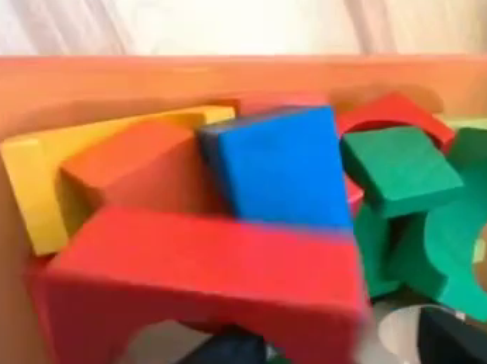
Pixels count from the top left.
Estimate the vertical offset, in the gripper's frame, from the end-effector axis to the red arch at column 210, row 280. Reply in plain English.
Target offset 2.2 cm up.
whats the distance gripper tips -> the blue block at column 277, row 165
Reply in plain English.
Close to 4.2 cm.
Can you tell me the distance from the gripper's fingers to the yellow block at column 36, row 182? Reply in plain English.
Something like 7.9 cm.
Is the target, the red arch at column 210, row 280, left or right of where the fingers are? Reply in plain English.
The answer is left.
